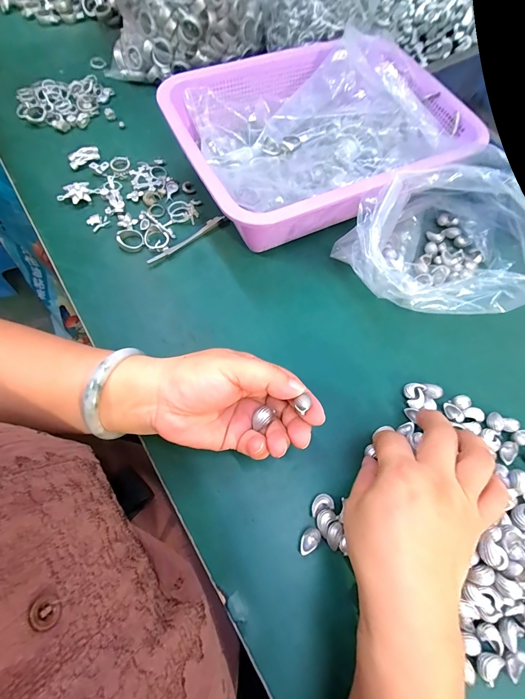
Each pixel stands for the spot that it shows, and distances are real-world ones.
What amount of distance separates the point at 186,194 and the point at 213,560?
0.377 meters

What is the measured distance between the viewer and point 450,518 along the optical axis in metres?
0.194

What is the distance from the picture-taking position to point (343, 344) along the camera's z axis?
327 mm

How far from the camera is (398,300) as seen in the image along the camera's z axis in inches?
11.04

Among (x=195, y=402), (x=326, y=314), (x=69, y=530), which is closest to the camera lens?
(x=69, y=530)

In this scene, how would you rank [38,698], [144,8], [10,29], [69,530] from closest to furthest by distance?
1. [38,698]
2. [69,530]
3. [144,8]
4. [10,29]

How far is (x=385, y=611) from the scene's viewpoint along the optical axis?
0.579 ft

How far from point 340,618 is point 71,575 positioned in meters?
0.186

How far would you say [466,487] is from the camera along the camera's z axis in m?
0.206

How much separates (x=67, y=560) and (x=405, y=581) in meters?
0.174

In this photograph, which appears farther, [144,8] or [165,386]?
[144,8]

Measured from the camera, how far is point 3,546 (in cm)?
13.7

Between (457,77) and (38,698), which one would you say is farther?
(457,77)

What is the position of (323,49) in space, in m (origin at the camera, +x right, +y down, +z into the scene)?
(0.071, -0.352, 0.383)

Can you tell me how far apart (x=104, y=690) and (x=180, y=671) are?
36 millimetres

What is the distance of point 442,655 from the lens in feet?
0.548

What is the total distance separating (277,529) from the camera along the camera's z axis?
258mm

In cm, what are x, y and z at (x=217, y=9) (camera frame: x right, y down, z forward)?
(-5.4, -40.9, 39.3)

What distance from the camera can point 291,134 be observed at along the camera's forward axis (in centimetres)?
38.8

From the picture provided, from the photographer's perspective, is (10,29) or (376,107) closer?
(376,107)

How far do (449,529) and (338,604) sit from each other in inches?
4.17

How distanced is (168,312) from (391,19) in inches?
25.96

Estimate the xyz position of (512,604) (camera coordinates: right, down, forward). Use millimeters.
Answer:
(179, 182, 233)
